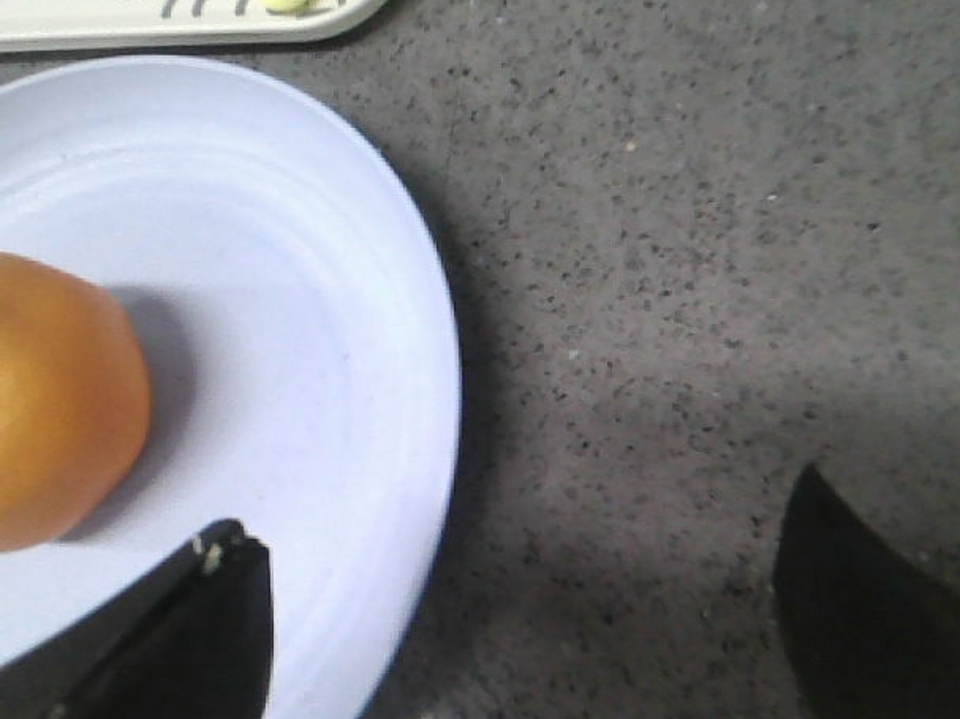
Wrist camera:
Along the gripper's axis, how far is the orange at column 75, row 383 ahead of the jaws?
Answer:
7.0 centimetres
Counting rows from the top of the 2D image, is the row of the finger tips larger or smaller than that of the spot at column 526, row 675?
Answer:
smaller
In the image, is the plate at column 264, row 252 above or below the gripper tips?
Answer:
above
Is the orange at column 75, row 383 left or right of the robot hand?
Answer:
left
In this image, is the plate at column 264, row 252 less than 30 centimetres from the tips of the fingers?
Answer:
yes
